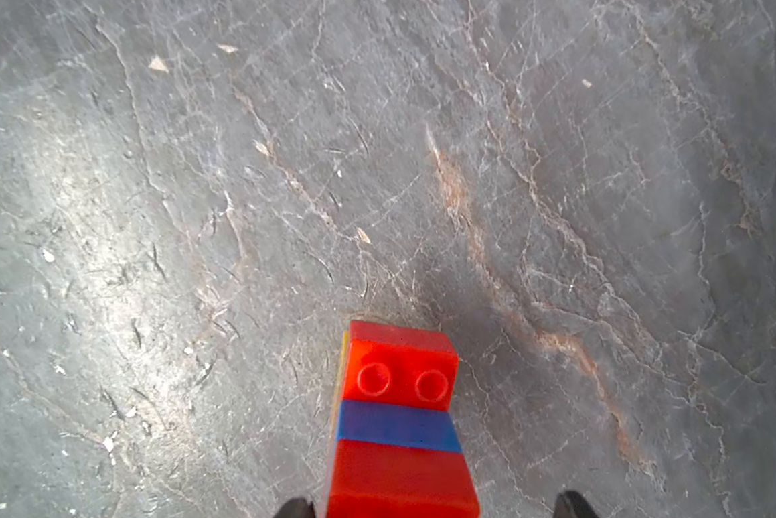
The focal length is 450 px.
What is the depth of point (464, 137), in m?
0.172
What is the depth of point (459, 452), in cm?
10.8
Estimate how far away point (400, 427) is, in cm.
11.2
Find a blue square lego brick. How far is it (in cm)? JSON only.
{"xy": [376, 423], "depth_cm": 11.2}
